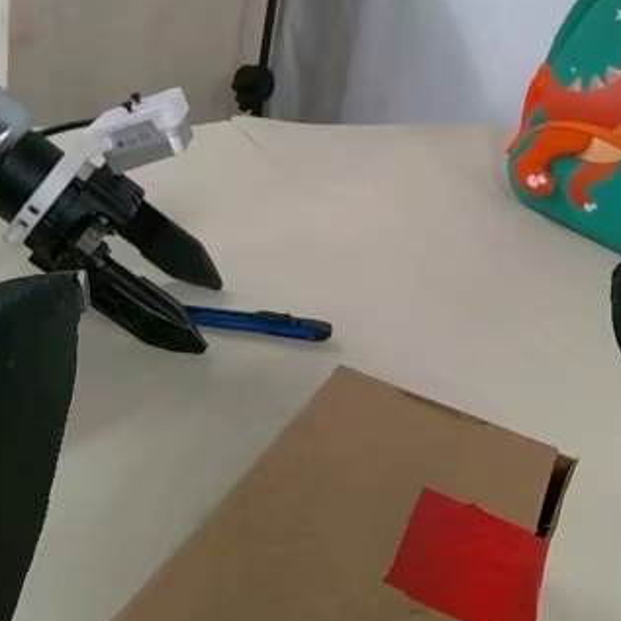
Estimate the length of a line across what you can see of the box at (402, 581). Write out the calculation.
Real size ≈ 9.7 cm
Edge pixels: (195, 534), (535, 611)
Apparent size = √((535 − 195)² + (611 − 534)²) = 349 px
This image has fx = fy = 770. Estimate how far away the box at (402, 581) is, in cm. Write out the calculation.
Distance = focal length × real size ÷ apparent size = 770 × 9.7 ÷ 349 = 21.4 cm
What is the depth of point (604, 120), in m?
0.67
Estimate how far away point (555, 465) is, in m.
0.28
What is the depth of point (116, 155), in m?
0.40
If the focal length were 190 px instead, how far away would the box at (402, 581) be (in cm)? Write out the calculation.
Distance = focal length × real size ÷ apparent size = 190 × 9.7 ÷ 349 = 5.3 cm
